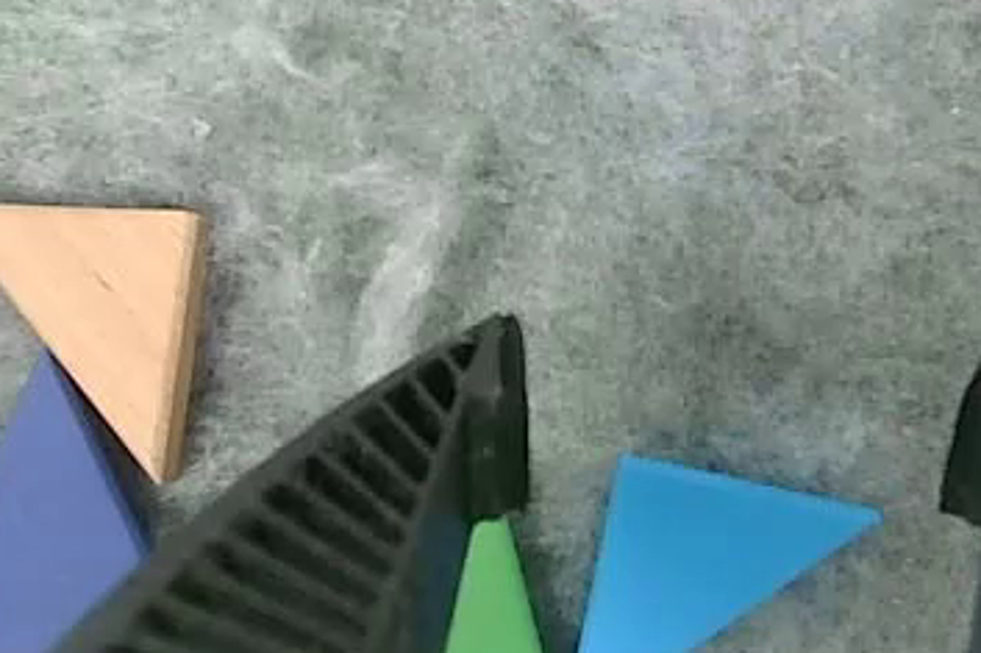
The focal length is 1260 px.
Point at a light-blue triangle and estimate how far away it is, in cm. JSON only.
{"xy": [696, 546], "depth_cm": 16.9}
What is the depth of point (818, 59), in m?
0.20
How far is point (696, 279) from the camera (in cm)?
18.5
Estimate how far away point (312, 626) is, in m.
0.09
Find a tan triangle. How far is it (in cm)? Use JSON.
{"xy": [104, 282], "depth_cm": 17.5}
